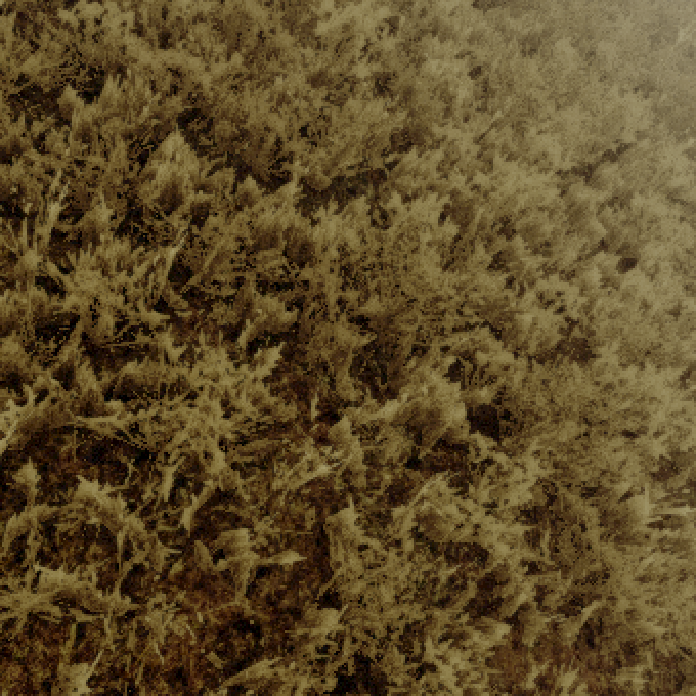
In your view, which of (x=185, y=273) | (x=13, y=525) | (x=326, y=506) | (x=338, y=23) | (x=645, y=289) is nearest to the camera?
(x=13, y=525)

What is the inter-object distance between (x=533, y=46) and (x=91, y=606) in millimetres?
6319

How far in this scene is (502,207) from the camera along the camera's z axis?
177 inches

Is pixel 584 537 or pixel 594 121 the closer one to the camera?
pixel 584 537

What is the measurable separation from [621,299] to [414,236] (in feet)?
6.65

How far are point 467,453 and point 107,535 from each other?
192 centimetres

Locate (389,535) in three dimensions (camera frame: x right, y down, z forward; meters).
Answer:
(0.24, 0.94, 3.44)

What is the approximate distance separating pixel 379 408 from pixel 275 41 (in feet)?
7.90

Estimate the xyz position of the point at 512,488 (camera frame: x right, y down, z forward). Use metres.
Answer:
(0.87, 0.71, 3.38)

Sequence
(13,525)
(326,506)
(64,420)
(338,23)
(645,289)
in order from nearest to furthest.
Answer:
(13,525) < (64,420) < (326,506) < (338,23) < (645,289)

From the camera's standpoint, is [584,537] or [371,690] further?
[584,537]

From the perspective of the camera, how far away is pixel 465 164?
4667mm

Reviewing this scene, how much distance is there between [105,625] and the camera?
2552 millimetres

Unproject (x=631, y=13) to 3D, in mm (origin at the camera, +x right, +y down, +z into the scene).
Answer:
(3417, -4031, 7179)

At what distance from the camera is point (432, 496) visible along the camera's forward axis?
3347 mm

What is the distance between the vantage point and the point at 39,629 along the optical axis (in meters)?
2.74

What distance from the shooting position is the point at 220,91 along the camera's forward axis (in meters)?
3.96

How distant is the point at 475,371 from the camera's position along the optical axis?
3888 millimetres

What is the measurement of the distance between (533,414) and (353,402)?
1107 millimetres

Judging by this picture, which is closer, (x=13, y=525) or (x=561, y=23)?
(x=13, y=525)

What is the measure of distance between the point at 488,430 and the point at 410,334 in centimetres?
81

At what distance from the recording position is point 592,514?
3.74m

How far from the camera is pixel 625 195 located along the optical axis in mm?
5643
